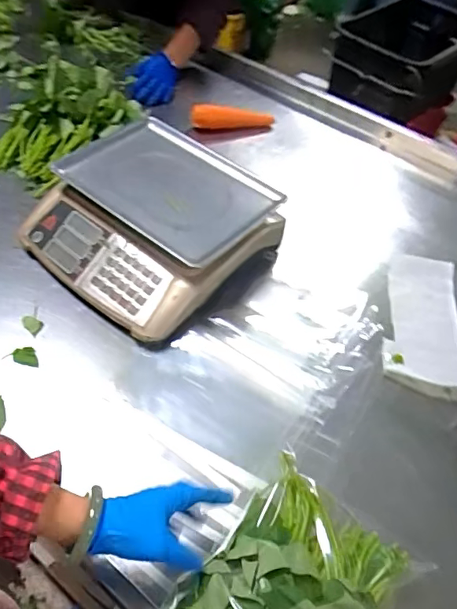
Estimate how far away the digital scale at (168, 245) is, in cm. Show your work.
Edges: (59, 159), (224, 284)
Actual span ~ 35.7 cm
Span in pixels = sqrt((224 - 59)**2 + (284 - 159)**2) = 207 px
Focal length ~ 500 px
Depth = focal length * actual span / span in pixels = 500 * 35.7 / 207 = 86.2 cm
